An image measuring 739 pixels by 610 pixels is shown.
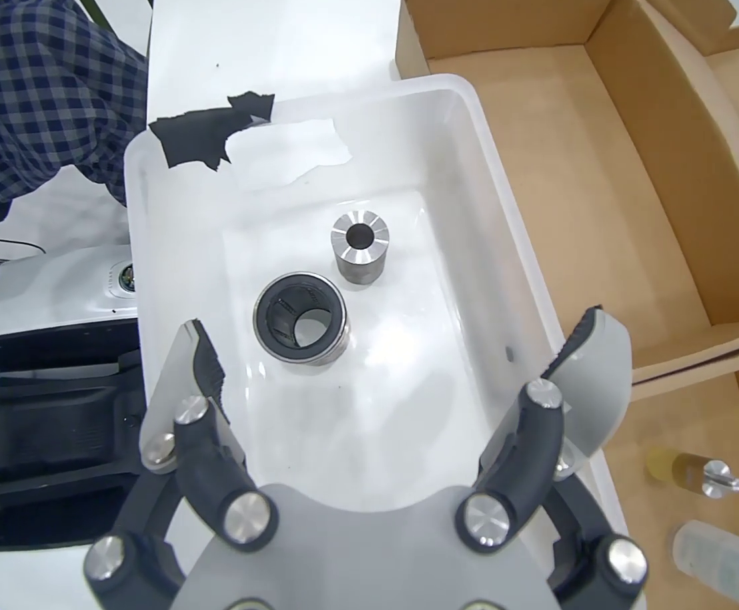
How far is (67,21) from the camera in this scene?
28.9 centimetres

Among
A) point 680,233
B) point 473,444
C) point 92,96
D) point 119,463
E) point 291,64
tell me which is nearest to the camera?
point 473,444

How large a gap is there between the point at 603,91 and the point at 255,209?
0.349m

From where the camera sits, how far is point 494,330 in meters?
0.202

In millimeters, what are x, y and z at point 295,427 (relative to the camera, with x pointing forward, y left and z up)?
(232, 55, -88)

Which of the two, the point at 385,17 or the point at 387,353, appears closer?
the point at 387,353

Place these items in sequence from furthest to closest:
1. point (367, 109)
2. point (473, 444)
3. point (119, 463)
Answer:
point (119, 463) → point (473, 444) → point (367, 109)

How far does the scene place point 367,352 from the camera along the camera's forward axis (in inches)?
9.56

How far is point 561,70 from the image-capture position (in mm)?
289

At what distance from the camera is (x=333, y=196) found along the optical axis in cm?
25.7

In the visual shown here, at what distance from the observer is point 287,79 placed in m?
0.289

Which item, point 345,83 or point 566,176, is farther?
point 345,83

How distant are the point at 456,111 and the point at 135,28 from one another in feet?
4.633

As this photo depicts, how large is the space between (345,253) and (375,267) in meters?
0.024

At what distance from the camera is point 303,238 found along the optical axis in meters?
0.259

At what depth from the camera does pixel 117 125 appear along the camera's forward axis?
1.215 ft

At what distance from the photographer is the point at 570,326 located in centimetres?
24.1

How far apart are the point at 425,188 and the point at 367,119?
3.50 inches

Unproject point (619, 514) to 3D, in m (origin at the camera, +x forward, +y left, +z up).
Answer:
(0.132, -0.111, -0.094)

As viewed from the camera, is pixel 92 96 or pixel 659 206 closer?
pixel 659 206

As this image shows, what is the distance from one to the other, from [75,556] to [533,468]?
24.81 inches

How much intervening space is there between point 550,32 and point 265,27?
11.02 inches

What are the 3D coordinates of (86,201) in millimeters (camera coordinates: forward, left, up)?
(847, 775, 282)
